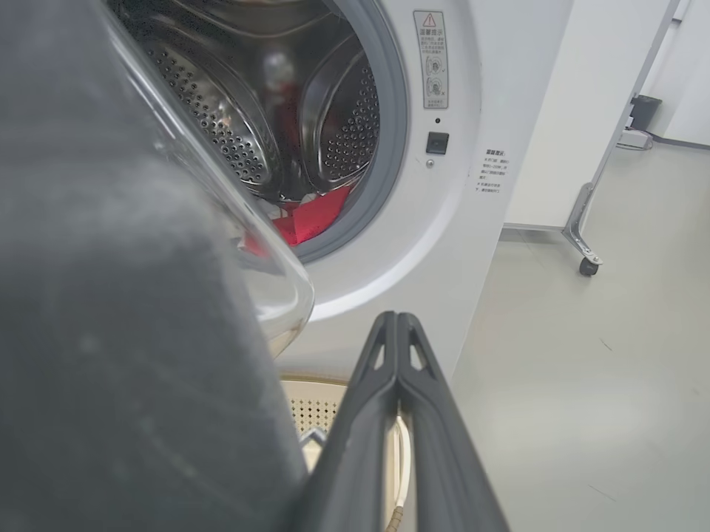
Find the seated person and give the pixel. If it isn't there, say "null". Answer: null
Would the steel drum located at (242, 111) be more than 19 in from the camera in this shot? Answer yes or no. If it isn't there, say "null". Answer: Yes
